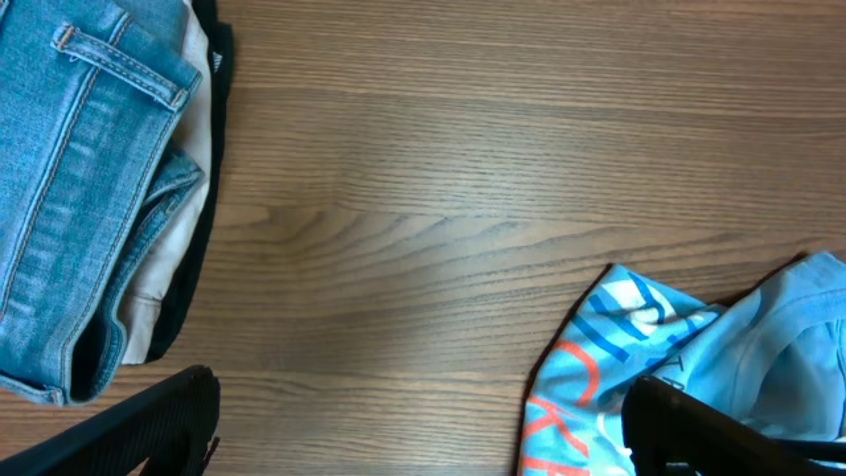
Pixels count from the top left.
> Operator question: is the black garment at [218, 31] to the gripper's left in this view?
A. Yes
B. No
A
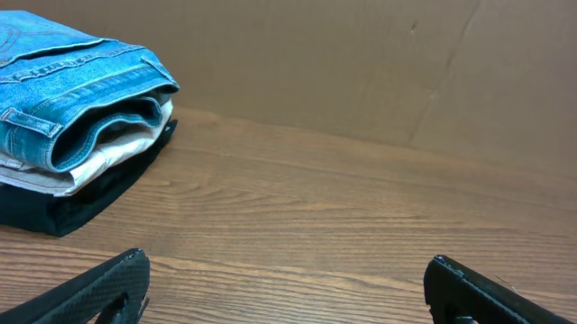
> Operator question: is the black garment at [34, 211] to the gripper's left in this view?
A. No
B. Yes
B
